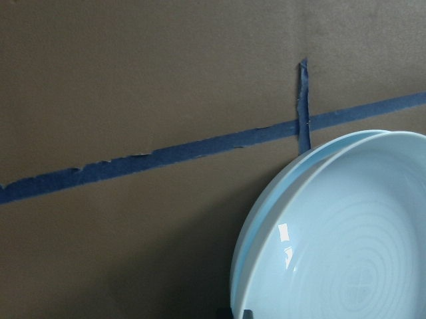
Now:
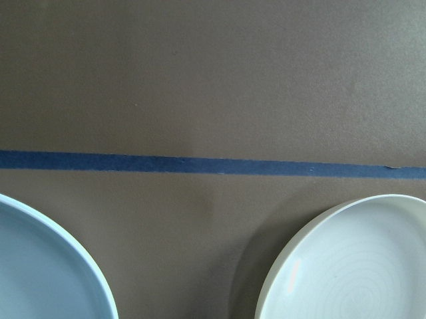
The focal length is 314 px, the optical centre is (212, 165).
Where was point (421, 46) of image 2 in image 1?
out of view
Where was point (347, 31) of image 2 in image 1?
out of view
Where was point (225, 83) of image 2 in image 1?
out of view
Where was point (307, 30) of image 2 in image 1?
out of view
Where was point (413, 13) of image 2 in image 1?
out of view
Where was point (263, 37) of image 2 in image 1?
out of view
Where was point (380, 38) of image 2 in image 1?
out of view
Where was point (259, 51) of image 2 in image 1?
out of view
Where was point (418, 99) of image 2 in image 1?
out of view
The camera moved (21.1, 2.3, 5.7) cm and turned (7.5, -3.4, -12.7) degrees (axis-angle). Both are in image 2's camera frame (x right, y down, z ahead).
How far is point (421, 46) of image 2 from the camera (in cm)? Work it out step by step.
In image 1: out of view, so can't triangulate
Depth ≈ 22.9 cm
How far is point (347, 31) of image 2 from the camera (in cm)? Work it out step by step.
In image 1: out of view, so can't triangulate
Depth ≈ 21.0 cm
